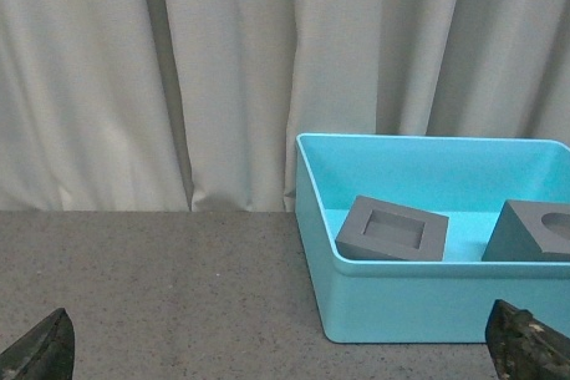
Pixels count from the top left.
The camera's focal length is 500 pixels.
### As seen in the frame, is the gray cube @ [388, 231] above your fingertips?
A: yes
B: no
A

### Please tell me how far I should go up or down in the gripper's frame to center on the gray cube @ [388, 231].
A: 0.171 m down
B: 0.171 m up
A

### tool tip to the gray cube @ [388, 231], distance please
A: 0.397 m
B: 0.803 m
A

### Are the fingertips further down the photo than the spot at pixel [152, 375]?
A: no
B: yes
A

